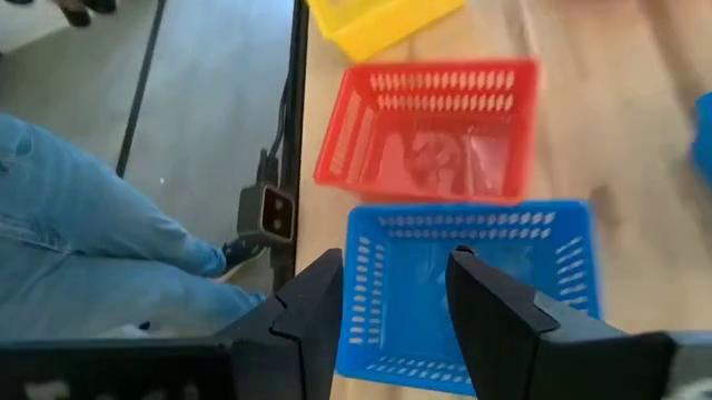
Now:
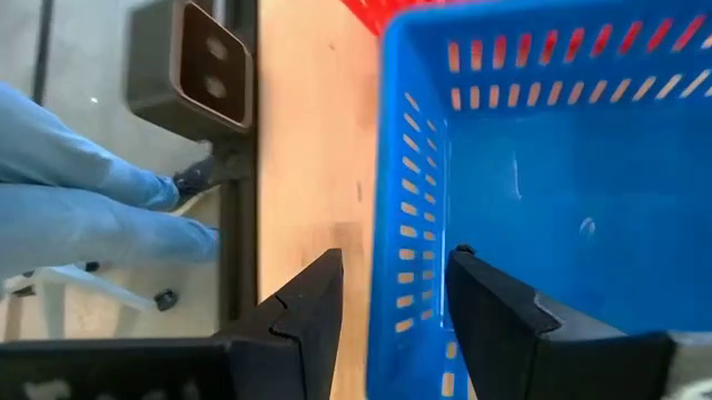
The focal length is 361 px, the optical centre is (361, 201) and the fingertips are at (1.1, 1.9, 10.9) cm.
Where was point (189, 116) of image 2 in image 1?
[265, 239]
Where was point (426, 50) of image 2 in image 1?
[371, 219]
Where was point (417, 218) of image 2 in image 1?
[366, 292]
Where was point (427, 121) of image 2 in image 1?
[376, 245]
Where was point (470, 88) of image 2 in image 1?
[399, 230]
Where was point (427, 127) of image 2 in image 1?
[375, 248]
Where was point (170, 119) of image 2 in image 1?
[256, 239]
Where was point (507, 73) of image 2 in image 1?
[414, 225]
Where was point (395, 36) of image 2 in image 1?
[355, 218]
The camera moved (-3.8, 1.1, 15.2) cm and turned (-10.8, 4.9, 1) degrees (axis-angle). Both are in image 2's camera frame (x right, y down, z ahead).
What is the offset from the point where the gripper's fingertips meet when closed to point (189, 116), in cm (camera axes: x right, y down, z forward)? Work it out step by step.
Same point in image 1: (265, 239)
Lens distortion: small
Without the rotation = (265, 239) rotated by (10.8, -4.9, -1) degrees = (231, 173)
Parallax in y = 173 - 116 = 57 px
Pixels from centre = 173 - 201 = -28 px
Depth = (focal length * move down - pixels from centre * move ahead) / parallax = (361 * 1.1 - (-28) * 15.2) / 57 = (397.1 - (-425.6)) / 57 = 822.7 / 57 = 14.4 cm
Right of the camera = (x - centre x) * depth / focal length = (189 - 361) * 14.4 / 361 = -6.9 cm
Down from the camera = (y - centre y) * depth / focal length = (116 - 201) * 14.4 / 361 = -3.4 cm
From the fingertips = (right, down, depth) - fingertips = (-6.9, -3.4, 14.4) - (1.1, 1.9, 10.9) = (-8.0, -5.3, 3.5) cm
If I closed now, would that point be between the fingertips? no
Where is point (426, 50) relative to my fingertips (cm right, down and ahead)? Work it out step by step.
Same point in image 1: (371, 219)
Lens distortion: small
Without the rotation = (371, 219) rotated by (10.8, -4.9, -1) degrees = (340, 151)
Parallax in y = 151 - 50 = 101 px
Pixels from centre = 151 - 201 = -50 px
Depth = (focal length * move down - pixels from centre * move ahead) / parallax = (361 * 1.1 - (-50) * 15.2) / 101 = (397.1 - (-760)) / 101 = 1157.1 / 101 = 11.5 cm
Right of the camera = (x - centre x) * depth / focal length = (426 - 361) * 11.5 / 361 = 2.1 cm
Down from the camera = (y - centre y) * depth / focal length = (50 - 201) * 11.5 / 361 = -4.8 cm
From the fingertips = (right, down, depth) - fingertips = (2.1, -4.8, 11.5) - (1.1, 1.9, 10.9) = (1.0, -6.7, 0.6) cm
If I closed now, would that point be between the fingertips? no
